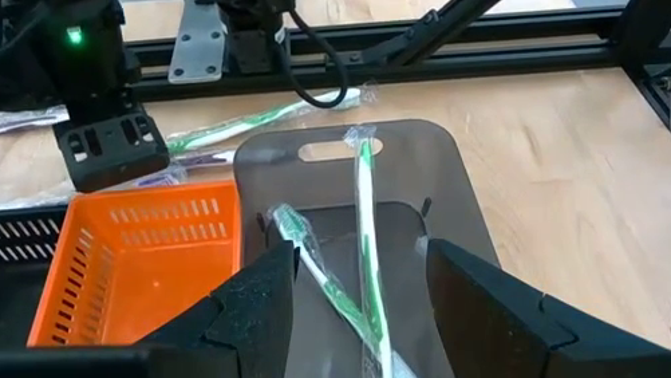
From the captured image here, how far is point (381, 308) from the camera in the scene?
251mm

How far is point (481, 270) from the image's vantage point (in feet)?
0.288

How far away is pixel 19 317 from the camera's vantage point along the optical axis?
287 mm

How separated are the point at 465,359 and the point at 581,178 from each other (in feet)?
1.048

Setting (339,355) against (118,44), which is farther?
(339,355)

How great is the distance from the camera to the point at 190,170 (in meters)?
0.362

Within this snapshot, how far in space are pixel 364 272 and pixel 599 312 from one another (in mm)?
161

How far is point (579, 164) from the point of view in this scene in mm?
361

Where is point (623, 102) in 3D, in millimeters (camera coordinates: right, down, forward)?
(263, -79, 402)

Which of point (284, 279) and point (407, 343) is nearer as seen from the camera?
point (284, 279)

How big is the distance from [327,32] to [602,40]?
268mm

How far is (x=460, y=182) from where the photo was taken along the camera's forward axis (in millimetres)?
266

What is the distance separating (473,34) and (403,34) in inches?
3.61

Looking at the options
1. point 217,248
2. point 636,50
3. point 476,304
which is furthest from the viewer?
point 636,50

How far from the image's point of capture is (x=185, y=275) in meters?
0.304

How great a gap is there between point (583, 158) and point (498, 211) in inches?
3.72

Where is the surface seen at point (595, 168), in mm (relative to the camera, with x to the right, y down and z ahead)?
(211, -17, 359)

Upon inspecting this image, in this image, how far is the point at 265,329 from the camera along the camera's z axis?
0.242 feet

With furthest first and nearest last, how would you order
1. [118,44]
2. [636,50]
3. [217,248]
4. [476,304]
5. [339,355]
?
[636,50]
[217,248]
[339,355]
[118,44]
[476,304]

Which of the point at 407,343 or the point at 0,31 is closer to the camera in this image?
the point at 0,31

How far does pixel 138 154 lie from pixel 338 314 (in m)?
0.160

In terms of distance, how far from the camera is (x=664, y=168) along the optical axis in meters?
0.358

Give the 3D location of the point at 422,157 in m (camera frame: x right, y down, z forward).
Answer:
(0.059, -0.022, 0.299)
